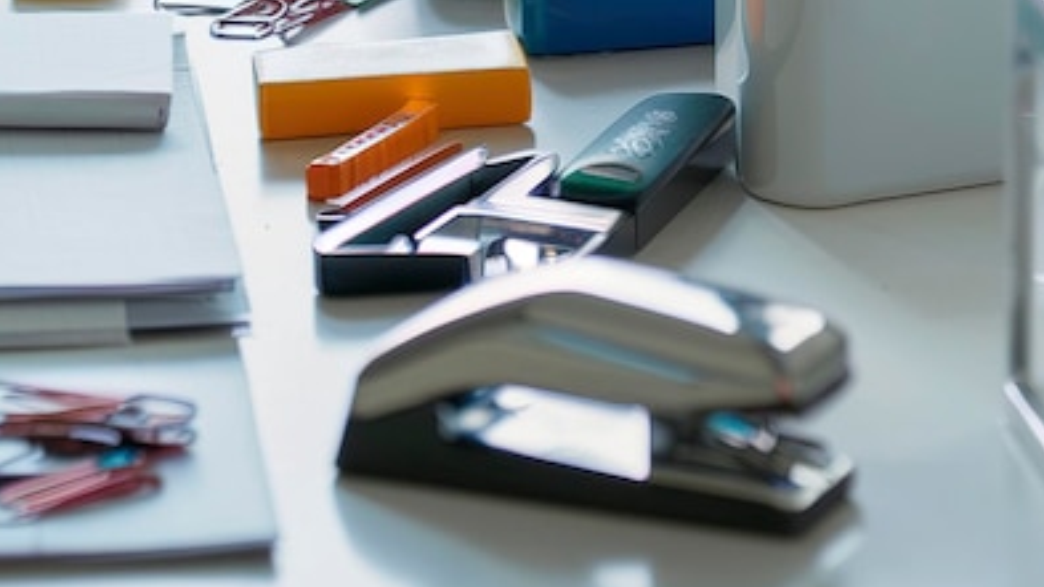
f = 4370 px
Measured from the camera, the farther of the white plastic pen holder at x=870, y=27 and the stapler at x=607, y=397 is the white plastic pen holder.
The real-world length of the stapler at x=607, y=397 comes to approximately 4 inches.
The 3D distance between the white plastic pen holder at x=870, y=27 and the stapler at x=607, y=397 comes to 7 inches.
